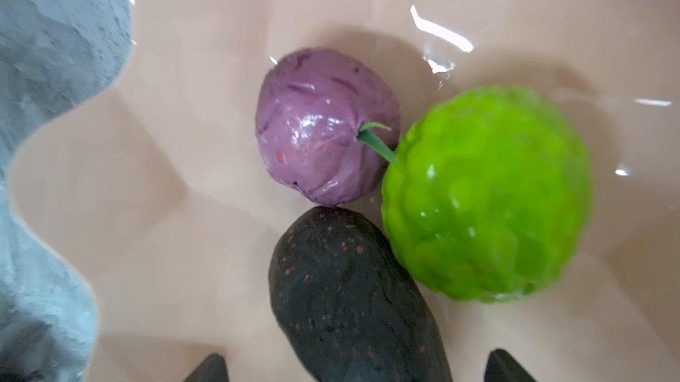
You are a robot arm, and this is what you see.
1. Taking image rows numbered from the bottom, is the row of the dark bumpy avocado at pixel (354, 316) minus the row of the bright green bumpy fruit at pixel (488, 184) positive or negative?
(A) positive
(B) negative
(B) negative
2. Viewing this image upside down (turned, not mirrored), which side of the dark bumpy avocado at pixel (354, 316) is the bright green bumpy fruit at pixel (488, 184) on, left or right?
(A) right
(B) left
(B) left
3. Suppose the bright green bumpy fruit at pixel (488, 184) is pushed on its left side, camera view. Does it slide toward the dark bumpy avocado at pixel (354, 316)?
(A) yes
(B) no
(B) no
